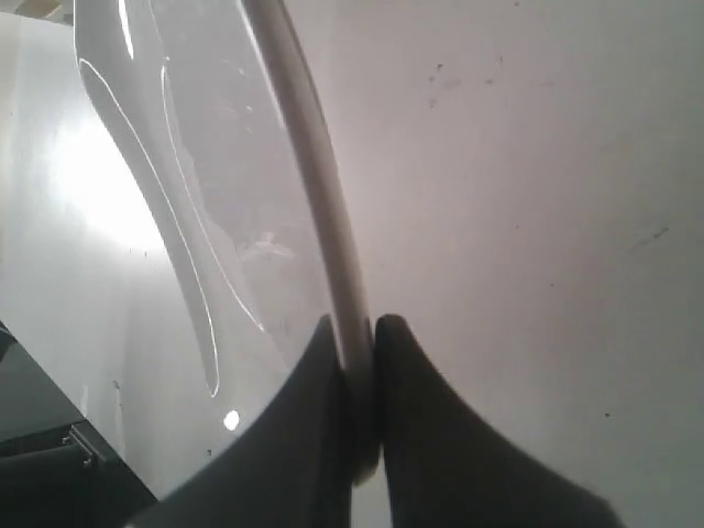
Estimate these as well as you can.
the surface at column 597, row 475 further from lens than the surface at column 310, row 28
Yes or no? No
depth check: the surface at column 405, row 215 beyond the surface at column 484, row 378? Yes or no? Yes
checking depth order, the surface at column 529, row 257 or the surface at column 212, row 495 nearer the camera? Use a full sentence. Checking the surface at column 529, row 257 against the surface at column 212, row 495, the one with less depth is the surface at column 212, row 495.
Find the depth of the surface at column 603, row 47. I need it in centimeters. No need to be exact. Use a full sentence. In this image, the depth of the surface at column 603, row 47 is roughly 25 centimeters.
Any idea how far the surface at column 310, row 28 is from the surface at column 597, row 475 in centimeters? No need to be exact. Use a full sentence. The actual distance between the surface at column 310, row 28 and the surface at column 597, row 475 is close to 35 centimeters.
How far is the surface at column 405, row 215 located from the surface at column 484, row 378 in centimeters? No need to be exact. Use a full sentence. A string stretched from the surface at column 405, row 215 to the surface at column 484, row 378 would measure 10 centimeters.
